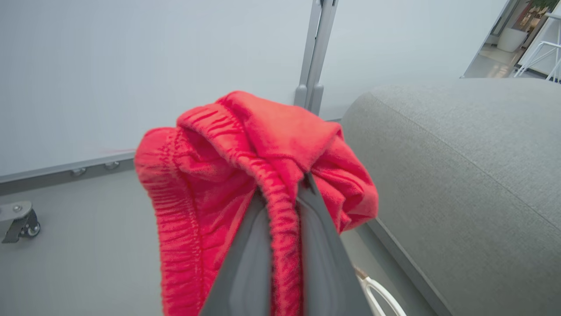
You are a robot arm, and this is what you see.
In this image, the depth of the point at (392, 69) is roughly 33 inches.
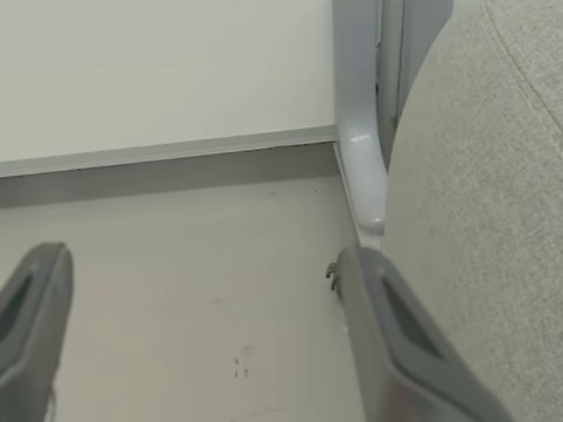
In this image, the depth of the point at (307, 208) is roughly 29 inches.
